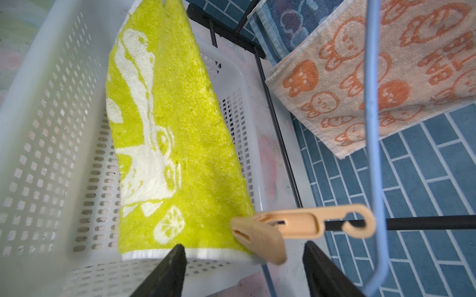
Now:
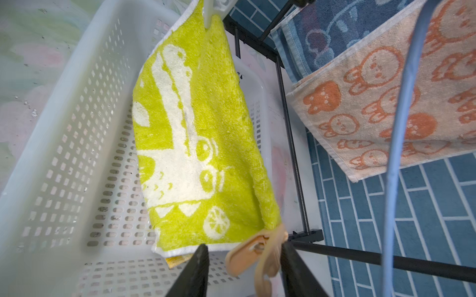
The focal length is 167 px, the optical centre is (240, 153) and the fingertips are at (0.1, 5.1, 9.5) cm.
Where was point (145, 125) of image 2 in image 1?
[118, 121]
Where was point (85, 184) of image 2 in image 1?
[64, 186]
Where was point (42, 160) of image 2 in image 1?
[6, 157]
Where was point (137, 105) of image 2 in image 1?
[108, 101]
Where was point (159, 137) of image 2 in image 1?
[132, 133]
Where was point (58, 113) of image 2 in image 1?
[20, 108]
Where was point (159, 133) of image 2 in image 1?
[132, 128]
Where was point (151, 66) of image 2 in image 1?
[114, 56]
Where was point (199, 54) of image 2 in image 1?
[160, 35]
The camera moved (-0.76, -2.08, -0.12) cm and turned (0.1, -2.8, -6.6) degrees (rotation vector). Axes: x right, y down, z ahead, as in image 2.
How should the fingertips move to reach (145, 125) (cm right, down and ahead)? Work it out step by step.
Match in image 1: (118, 121)
Lens distortion: small
Without the rotation = (118, 121) rotated by (-0.1, 2.8, 6.6) degrees = (134, 109)
Parallax in y = 109 - 125 = -16 px
Pixels from centre = 109 - 153 = -44 px
Depth = (focal length * move down - pixels from centre * move ahead) / parallax = (167 * (-2.08) - (-44) * (-0.12)) / (-16) = (-347.36 - 5.28) / (-16) = -352.64 / (-16) = 22.0 cm
Right of the camera ≈ -12.6 cm
Down from the camera ≈ -3.5 cm
Offset = (right, down, depth) - fingertips = (-12.6, -3.5, 22.0) - (0.1, 5.1, 9.5) = (-12.7, -8.6, 12.5) cm
Would the fingertips close on that exact spot? no
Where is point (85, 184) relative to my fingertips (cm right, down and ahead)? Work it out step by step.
Match in image 1: (64, 186)
Lens distortion: small
Without the rotation = (64, 186) rotated by (-0.1, 2.8, 6.6) degrees = (78, 166)
Parallax in y = 166 - 184 = -18 px
Pixels from centre = 166 - 153 = 13 px
Depth = (focal length * move down - pixels from centre * move ahead) / parallax = (167 * (-2.08) - 13 * (-0.12)) / (-18) = (-347.36 - (-1.56)) / (-18) = -345.8 / (-18) = 19.2 cm
Right of the camera ≈ -17.9 cm
Down from the camera ≈ 3.3 cm
Offset = (right, down, depth) - fingertips = (-17.9, 3.3, 19.2) - (0.1, 5.1, 9.5) = (-18.0, -1.8, 9.7) cm
Would the fingertips close on that exact spot? no
